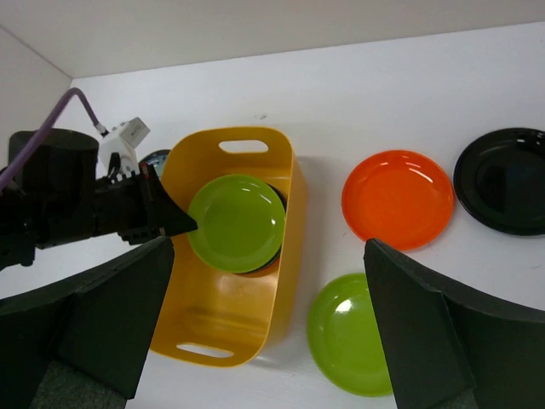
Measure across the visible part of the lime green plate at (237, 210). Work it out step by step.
Actual size ≈ 15.2 cm
Edge pixels: (237, 175), (237, 273)
Apparent size = 273 - 175 = 98 px
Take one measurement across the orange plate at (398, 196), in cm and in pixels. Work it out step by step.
Actual size ≈ 15.0 cm
Edge pixels: (346, 184), (451, 213)
Apparent size = √((451 - 346)² + (213 - 184)²) = 109 px
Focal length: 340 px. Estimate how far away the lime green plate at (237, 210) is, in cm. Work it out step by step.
Depth = focal length × actual size / apparent size = 340 × 15.2 / 98 = 52.7 cm
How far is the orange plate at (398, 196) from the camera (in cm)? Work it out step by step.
Depth = focal length × actual size / apparent size = 340 × 15.0 / 109 = 46.8 cm
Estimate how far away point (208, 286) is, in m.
0.538
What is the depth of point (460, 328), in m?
0.069
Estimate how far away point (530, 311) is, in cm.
7.0
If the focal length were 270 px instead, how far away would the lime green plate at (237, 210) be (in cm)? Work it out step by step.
Depth = focal length × actual size / apparent size = 270 × 15.2 / 98 = 41.9 cm
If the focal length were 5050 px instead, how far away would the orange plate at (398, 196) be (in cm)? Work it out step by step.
Depth = focal length × actual size / apparent size = 5050 × 15.0 / 109 = 695.0 cm
